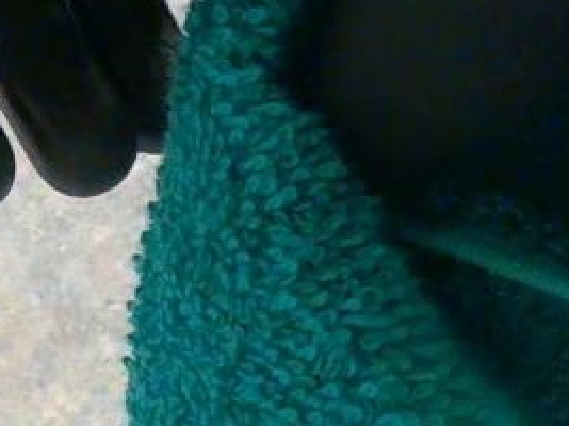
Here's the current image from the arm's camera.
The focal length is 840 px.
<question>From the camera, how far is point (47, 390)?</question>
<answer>About 589 mm</answer>
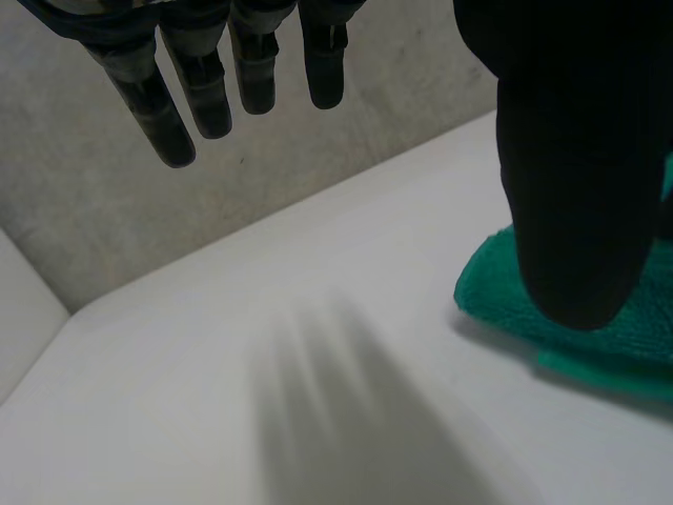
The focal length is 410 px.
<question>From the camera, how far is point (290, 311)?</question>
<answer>About 394 mm</answer>
